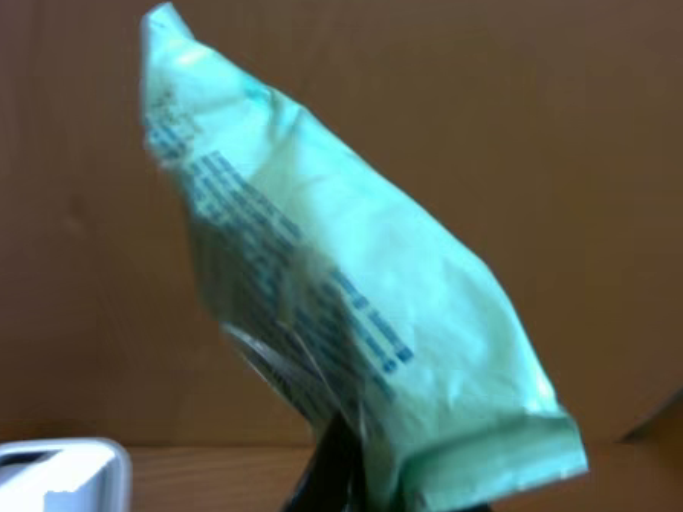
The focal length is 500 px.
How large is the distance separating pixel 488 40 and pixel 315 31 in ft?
0.327

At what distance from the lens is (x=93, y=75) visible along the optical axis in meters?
0.260

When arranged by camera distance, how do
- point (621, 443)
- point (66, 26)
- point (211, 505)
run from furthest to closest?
point (621, 443)
point (211, 505)
point (66, 26)

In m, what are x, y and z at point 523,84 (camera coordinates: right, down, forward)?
(0.114, -0.107, 0.300)

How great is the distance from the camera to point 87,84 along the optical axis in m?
0.263

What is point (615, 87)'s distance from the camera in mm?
316

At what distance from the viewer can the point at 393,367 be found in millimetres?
72

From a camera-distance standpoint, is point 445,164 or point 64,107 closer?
point 64,107

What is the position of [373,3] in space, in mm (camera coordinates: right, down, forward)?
(17, -130, 253)

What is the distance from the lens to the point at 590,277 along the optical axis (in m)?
0.447

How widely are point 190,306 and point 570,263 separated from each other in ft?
1.056

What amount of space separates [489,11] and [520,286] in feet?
0.801

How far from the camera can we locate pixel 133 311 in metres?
0.370

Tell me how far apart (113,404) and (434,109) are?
346 millimetres

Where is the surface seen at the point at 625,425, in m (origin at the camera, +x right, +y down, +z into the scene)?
(0.403, 0.241, 0.668)

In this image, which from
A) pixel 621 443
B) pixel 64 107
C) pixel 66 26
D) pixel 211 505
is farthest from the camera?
pixel 621 443

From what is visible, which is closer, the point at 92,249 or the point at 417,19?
the point at 417,19

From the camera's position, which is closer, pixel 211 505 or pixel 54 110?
pixel 54 110

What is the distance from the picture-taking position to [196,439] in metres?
0.467

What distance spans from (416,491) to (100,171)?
288 millimetres

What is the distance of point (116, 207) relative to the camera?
31.5 centimetres

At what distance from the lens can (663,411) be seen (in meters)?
0.676

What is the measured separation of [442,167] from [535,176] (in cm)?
7.8
